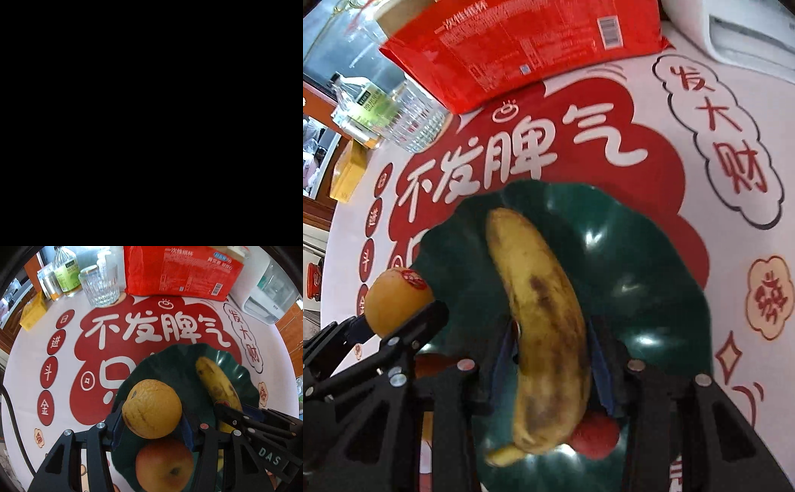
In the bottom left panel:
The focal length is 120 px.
Looking at the picture, what's the actual width of the orange at (152, 409) in cm?
Answer: The orange at (152, 409): about 4.8 cm.
